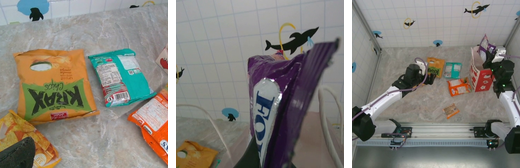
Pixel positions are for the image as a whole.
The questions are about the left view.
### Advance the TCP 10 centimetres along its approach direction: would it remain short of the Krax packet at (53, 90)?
Yep

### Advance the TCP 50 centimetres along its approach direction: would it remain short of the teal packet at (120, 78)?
Nope

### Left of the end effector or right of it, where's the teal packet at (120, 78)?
right

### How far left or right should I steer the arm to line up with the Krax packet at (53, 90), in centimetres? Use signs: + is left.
10.6

